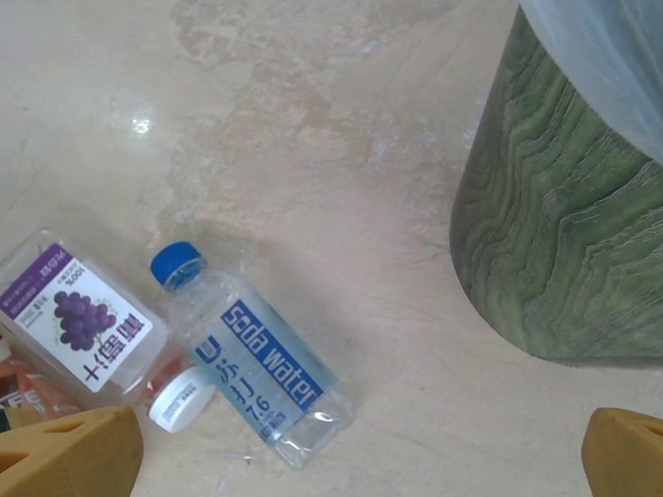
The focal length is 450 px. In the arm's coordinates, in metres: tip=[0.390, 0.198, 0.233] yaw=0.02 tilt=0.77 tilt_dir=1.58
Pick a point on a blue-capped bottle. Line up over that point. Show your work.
Blue-capped bottle: pixel (277, 383)
Spot straight below the gripper: (360, 413)
Gap right in the picture ≈ -0.048 m
Gap up in the picture ≈ 0.016 m
Picture right, in the arm's axes = (cos(yaw), sin(yaw)) = (cos(0.02), sin(0.02)) = (1.000, 0.020)
Picture up, in the arm's axes = (-sin(yaw), cos(yaw)) = (-0.020, 1.000)
Move = gap right × picture right + gap up × picture up = -0.048 × (1.000, 0.020) + 0.016 × (-0.020, 1.000) = (-0.048, 0.015) m
Target = tip + move = (0.390, 0.198) + (-0.048, 0.015) = (0.342, 0.213) m
Length of the move = √((-0.048)² + 0.015²) = 0.050 m
Lined up before the move (within 0.02 m)? 0.050 ≥ 0.02, so no
